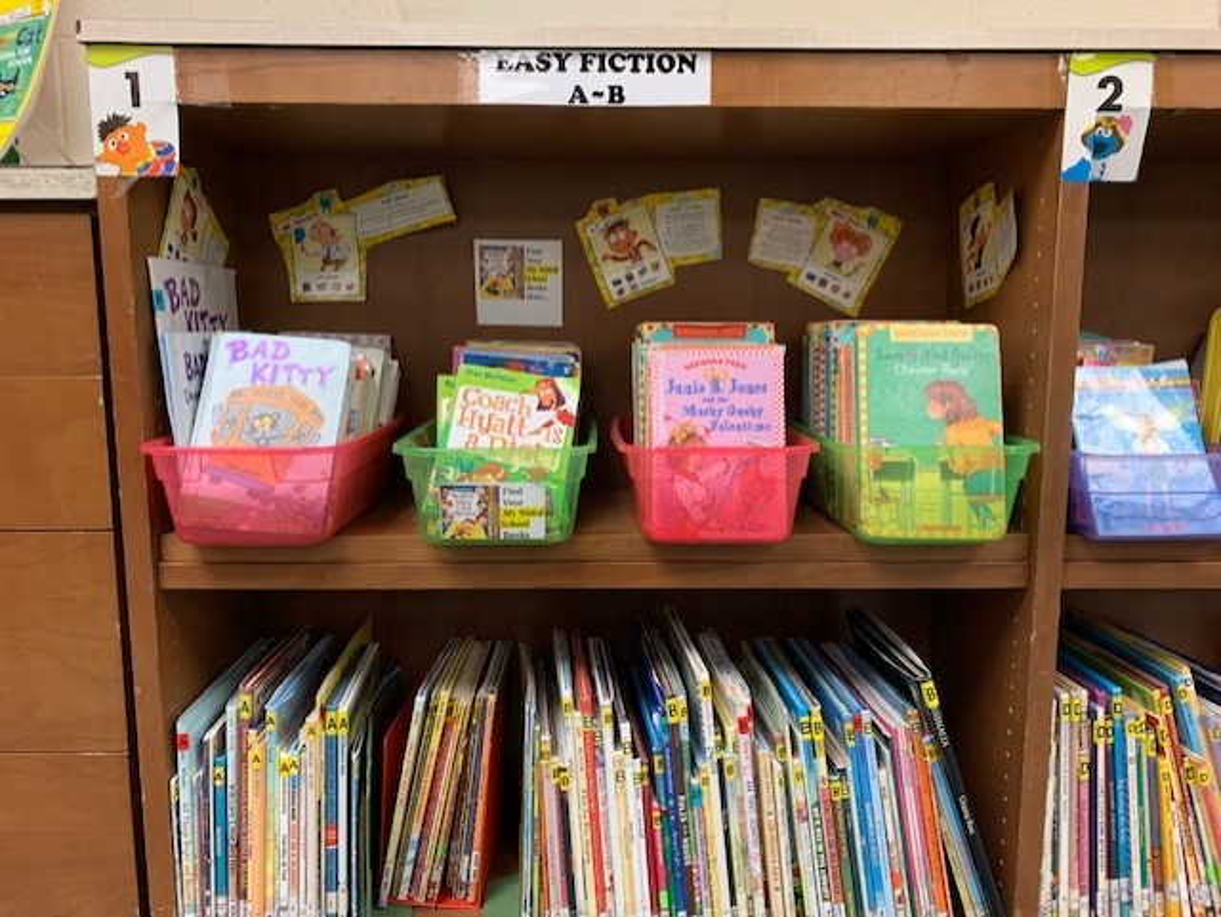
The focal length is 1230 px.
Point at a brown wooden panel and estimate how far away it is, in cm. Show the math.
Location: (725, 71)
Endpoints: (184, 79), (1061, 79)
Apparent span = 1061 - 184 = 877 px
Real span ~ 80.5 cm
Depth = focal length * real span / apparent span = 1230 * 80.5 / 877 = 112.9 cm
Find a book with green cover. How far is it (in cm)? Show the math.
Location: (930, 429)
Endpoints: (922, 323), (937, 540)
Apparent span = sqrt((937 - 922)**2 + (540 - 323)**2) = 218 px
Real span ~ 20.8 cm
Depth = focal length * real span / apparent span = 1230 * 20.8 / 218 = 117.4 cm
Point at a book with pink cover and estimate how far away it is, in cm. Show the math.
Location: (716, 395)
Endpoints: (647, 397), (783, 393)
Apparent span = sqrt((783 - 647)**2 + (397 - 393)**2) = 136 px
Real span ~ 12.9 cm
Depth = focal length * real span / apparent span = 1230 * 12.9 / 136 = 116.7 cm
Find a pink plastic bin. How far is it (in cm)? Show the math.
Location: (271, 489)
Endpoints: (166, 498), (384, 479)
Apparent span = sqrt((384 - 166)**2 + (498 - 479)**2) = 219 px
Real span ~ 20.4 cm
Depth = focal length * real span / apparent span = 1230 * 20.4 / 219 = 114.6 cm
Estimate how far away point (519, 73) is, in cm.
112.4
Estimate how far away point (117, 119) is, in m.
1.121
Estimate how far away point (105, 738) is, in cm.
122.0
